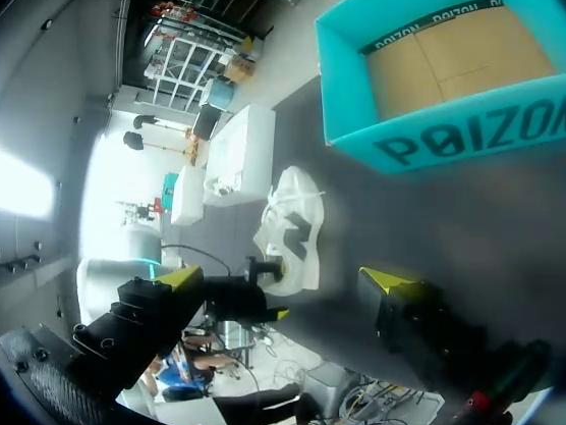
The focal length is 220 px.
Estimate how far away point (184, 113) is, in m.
4.41
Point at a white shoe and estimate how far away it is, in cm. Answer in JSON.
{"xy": [292, 224], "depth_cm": 42.3}
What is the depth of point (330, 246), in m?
0.42
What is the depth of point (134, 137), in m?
3.66
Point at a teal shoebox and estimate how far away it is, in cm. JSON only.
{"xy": [452, 143], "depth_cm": 19.5}
